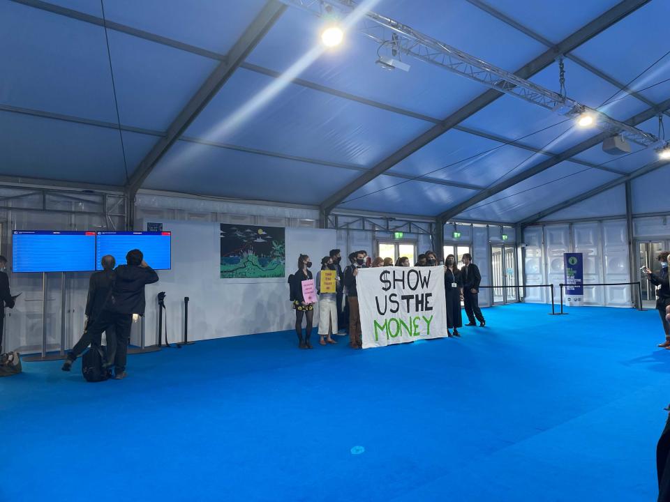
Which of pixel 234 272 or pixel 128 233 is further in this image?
pixel 234 272

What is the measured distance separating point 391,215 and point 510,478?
1035 cm

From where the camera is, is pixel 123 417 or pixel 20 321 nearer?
pixel 123 417

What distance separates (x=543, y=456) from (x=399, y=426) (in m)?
1.12

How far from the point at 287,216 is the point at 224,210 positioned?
5.27 ft

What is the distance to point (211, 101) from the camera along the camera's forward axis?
21.1 ft

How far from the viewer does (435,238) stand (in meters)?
14.0

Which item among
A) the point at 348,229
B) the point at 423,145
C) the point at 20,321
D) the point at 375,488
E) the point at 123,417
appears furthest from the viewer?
the point at 348,229

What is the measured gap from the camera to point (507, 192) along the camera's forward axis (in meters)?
12.9

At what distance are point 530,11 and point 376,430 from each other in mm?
6071

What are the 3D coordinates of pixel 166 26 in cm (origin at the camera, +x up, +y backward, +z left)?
(265, -511, 199)

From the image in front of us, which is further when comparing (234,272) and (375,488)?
(234,272)

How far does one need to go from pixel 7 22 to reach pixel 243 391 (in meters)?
4.73

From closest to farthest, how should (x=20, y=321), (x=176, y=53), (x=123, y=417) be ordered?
(x=123, y=417) → (x=176, y=53) → (x=20, y=321)

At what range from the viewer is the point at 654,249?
13820mm

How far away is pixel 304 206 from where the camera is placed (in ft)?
35.6

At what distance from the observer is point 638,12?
6.57m

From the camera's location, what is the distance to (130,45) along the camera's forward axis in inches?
207

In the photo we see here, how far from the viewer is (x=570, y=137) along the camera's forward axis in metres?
10.2

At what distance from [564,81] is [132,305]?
26.9 ft

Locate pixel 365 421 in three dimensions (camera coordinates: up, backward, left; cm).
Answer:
(-151, -382, -27)

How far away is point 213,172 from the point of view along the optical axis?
8.45m

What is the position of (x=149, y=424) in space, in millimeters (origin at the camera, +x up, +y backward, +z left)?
(-1548, -3865, 1660)
